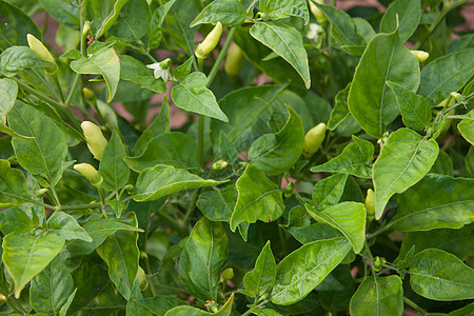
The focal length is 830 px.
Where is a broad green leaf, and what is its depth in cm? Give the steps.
Pixel: (376, 79)
Endpoints: (366, 132), (397, 33)
Apparent size = √((397 − 366)² + (132 − 33)²) = 104 px
True size ≈ 6.8 cm
Depth = focal length × true size ÷ apparent size = 830 × 6.8 ÷ 104 = 54.3 cm
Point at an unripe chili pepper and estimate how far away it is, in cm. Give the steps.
Pixel: (94, 139)
Endpoints: (86, 121), (101, 157)
Apparent size = √((101 − 86)² + (157 − 121)²) = 39 px
True size ≈ 2.7 cm
Depth = focal length × true size ÷ apparent size = 830 × 2.7 ÷ 39 = 57.5 cm
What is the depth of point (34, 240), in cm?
49.8
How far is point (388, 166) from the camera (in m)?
0.495
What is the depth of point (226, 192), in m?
0.575
